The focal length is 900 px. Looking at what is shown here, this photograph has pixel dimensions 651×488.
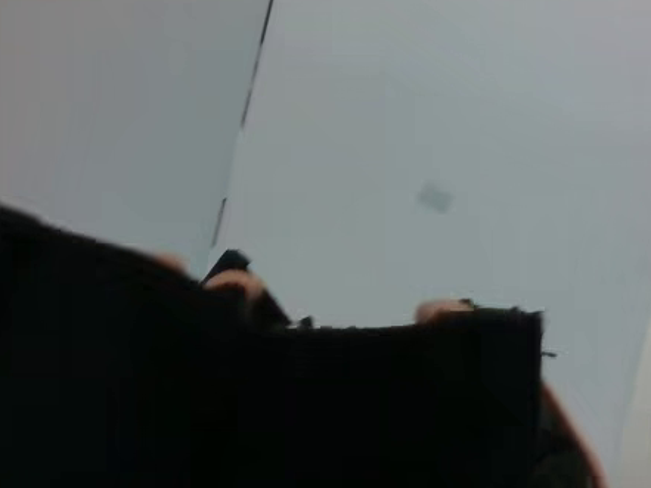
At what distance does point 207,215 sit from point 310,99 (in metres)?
0.152

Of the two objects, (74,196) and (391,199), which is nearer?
(74,196)

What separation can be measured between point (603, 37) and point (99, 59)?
1.467ft

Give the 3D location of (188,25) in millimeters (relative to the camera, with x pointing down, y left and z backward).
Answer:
(-185, 117, -766)

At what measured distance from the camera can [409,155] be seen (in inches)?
33.77

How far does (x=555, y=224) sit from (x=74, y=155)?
1.406 feet

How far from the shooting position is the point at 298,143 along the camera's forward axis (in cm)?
88.1

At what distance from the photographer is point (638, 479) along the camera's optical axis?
1.808m

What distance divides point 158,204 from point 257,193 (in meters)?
0.130

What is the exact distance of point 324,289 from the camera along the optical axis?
0.868m

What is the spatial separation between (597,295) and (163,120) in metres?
0.410

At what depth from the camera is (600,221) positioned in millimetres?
817

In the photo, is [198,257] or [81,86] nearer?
[81,86]

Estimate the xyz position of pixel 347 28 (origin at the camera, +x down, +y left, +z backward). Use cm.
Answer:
(-20.8, -2.1, -87.8)

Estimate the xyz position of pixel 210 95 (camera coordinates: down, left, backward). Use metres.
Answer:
(-0.137, 0.106, -0.824)

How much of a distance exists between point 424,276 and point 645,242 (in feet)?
0.633

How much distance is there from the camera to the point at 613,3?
32.56 inches

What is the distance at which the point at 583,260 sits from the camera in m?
0.818

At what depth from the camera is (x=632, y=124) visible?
0.817m

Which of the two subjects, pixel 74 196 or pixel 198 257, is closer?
pixel 74 196

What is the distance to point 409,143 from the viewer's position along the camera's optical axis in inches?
33.80
